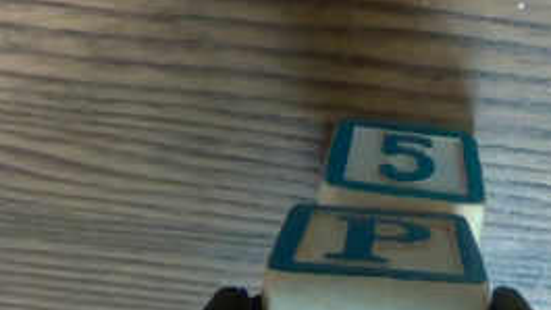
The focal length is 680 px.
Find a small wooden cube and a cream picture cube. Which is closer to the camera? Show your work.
Small wooden cube: pixel (400, 165), depth ≈ 12.7 cm
Cream picture cube: pixel (377, 290), depth ≈ 8.7 cm
Comparison: 8.7 < 12.7
Closer: cream picture cube
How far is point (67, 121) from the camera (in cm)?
15.4
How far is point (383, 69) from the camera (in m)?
0.142
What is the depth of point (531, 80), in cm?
14.0
